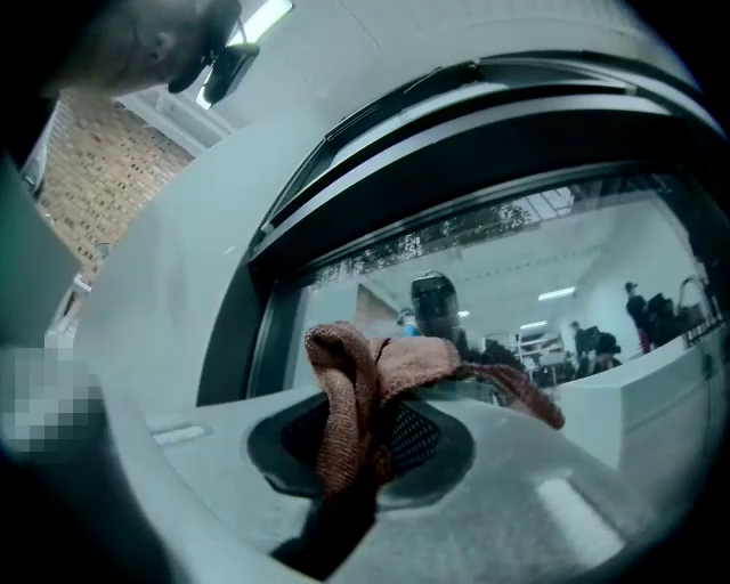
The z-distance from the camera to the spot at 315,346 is 0.08 m.
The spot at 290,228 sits 0.28 m from the camera.
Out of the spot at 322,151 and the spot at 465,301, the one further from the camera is the spot at 322,151.
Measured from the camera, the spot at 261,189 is 0.46 m away.
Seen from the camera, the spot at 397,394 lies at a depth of 0.08 m.
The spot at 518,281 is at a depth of 0.16 m.
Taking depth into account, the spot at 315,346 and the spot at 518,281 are 0.22 m apart.
